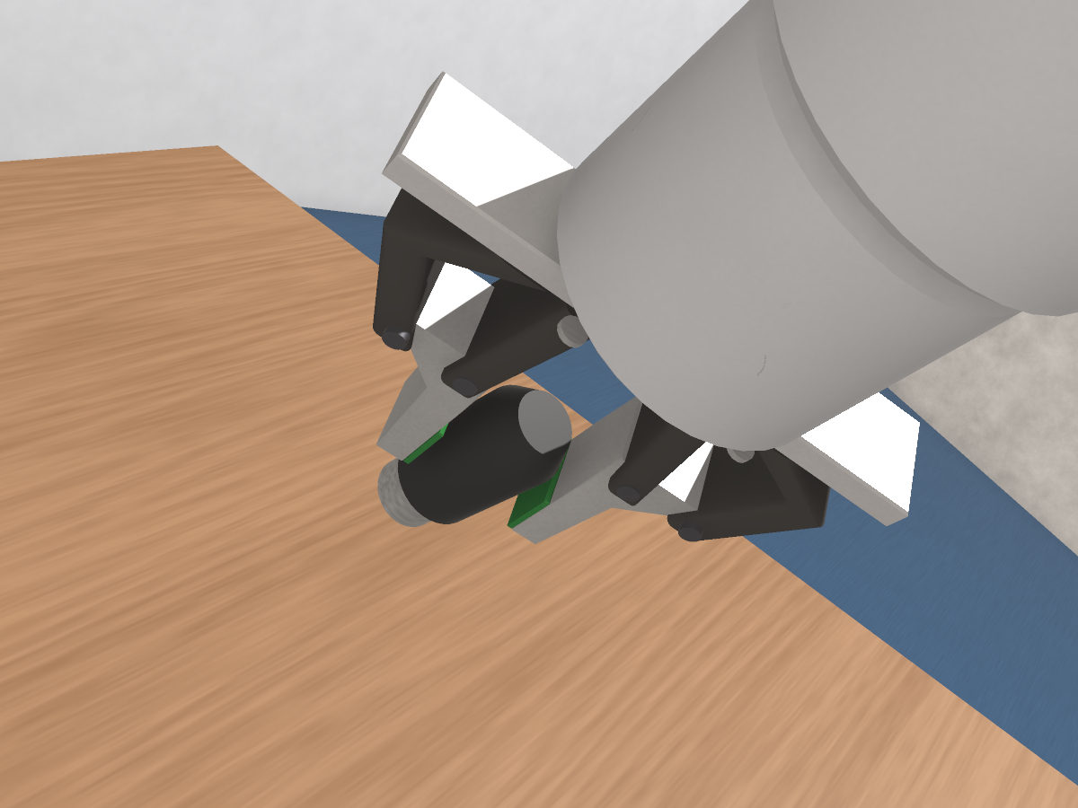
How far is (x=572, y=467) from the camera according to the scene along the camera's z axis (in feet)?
0.838

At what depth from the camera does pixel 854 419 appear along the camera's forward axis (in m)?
0.225

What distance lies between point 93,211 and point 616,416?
13.58 inches

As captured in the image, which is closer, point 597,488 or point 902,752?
point 597,488

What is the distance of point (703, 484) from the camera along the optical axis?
24.6 centimetres

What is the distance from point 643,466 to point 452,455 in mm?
42

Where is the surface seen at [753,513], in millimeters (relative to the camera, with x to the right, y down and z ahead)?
(39, 20, 235)

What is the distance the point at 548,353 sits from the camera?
0.705 ft

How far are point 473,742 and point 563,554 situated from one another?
4.27 inches

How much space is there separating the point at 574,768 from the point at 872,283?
0.246m

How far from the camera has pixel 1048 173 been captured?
0.138 metres

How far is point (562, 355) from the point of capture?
7.984 ft

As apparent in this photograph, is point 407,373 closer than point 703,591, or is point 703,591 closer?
point 703,591

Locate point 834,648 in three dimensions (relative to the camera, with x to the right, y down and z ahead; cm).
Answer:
(11.1, 9.2, 48.4)

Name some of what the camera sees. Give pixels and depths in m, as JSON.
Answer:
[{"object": "plug", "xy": [480, 459], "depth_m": 0.249}]

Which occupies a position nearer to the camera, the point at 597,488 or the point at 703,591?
the point at 597,488

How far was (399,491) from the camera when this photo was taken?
0.271 m

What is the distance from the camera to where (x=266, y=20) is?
220.8 centimetres
